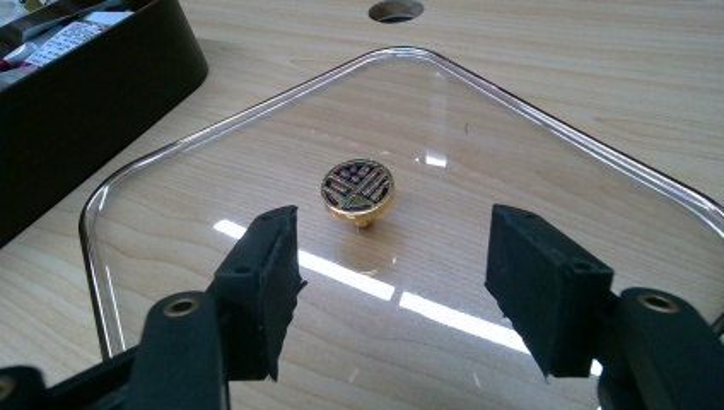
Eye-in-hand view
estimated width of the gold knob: 3.2 centimetres
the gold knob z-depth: 16.4 centimetres
